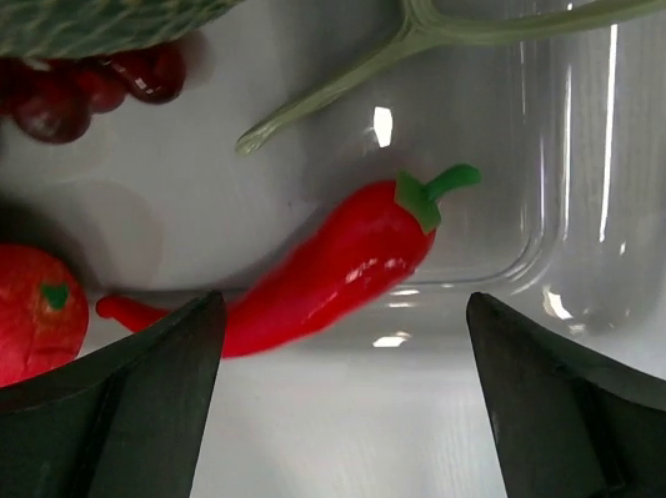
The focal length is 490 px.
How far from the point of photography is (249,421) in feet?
0.831

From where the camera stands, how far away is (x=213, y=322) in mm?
136

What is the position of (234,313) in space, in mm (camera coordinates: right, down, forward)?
(-35, 23, 175)

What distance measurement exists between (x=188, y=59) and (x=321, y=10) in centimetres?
4.8

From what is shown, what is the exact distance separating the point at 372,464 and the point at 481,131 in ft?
0.587

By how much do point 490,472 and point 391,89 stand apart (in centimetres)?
18.3

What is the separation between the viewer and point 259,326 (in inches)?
6.63

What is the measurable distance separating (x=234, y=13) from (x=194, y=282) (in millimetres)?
111

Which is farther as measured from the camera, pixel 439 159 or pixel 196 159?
pixel 196 159

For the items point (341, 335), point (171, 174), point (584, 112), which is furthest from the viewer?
point (341, 335)

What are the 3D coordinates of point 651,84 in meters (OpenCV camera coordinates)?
(0.086, -0.044, 0.125)

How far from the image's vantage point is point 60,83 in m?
0.135

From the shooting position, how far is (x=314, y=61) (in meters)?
0.145

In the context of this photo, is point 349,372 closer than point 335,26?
No

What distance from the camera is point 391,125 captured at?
5.92 inches

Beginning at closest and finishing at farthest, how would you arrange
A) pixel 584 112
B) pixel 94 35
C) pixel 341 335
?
pixel 94 35 → pixel 584 112 → pixel 341 335

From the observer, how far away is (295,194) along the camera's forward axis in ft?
0.568

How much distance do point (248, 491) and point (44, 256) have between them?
7.08 inches

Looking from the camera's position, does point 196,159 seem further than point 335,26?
Yes

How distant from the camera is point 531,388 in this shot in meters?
0.098

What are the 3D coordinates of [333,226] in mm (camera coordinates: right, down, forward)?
(0, -7, 146)

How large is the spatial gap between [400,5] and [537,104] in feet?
0.156

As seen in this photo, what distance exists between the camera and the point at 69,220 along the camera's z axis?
0.687 ft
